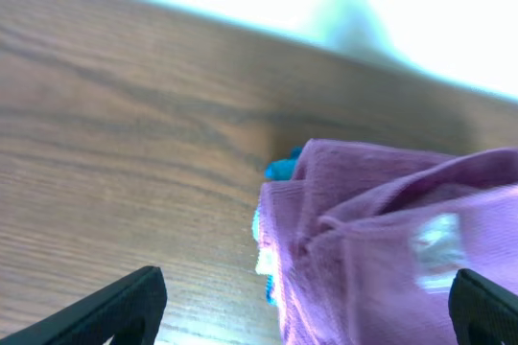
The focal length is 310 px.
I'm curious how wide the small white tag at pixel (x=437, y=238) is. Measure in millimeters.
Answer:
Approximately 22 mm
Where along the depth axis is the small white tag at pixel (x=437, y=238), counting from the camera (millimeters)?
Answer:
Approximately 143 mm
